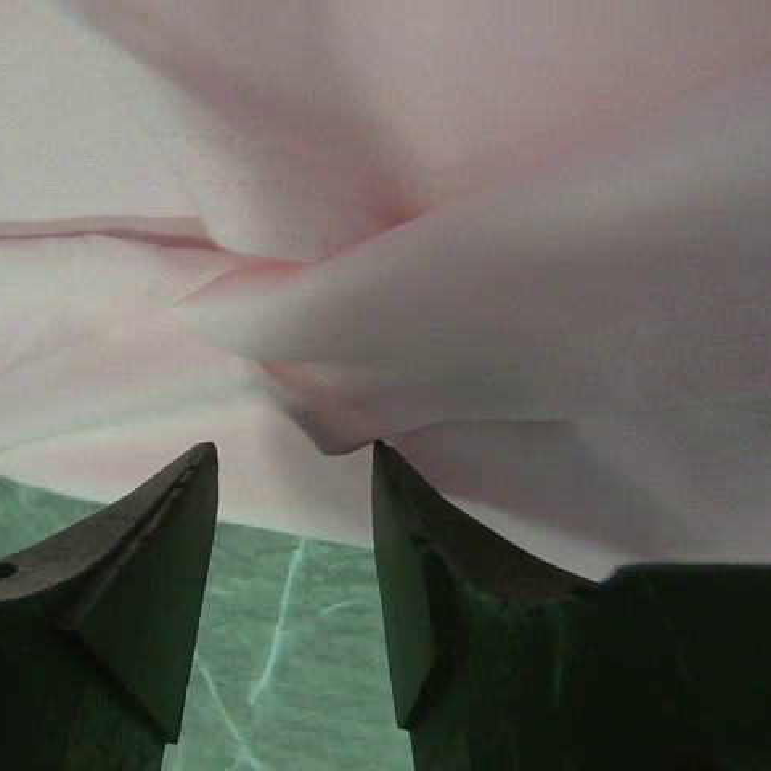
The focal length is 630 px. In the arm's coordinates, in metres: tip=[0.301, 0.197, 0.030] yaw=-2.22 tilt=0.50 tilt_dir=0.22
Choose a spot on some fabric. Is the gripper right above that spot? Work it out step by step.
Fabric: pixel (492, 236)
Where the gripper would land: (315, 427)
Gap right in the picture ≈ 0.036 m
Gap up in the picture ≈ 0.055 m
Picture right, in the arm's axes = (cos(yaw), sin(yaw)) = (cos(-2.22), sin(-2.22)) = (-0.605, -0.797)
Picture up, in the arm's axes = (-sin(yaw), cos(yaw)) = (0.797, -0.605)
Move = gap right × picture right + gap up × picture up = 0.036 × (-0.605, -0.797) + 0.055 × (0.797, -0.605) = (0.022, -0.062) m
New position = tip + move = (0.301, 0.197) + (0.022, -0.062) = (0.323, 0.135) m
Distance to move = √(0.022² + (-0.062)²) = 0.066 m
Lined up (within 0.02 m)? 0.066 ≥ 0.02, so no
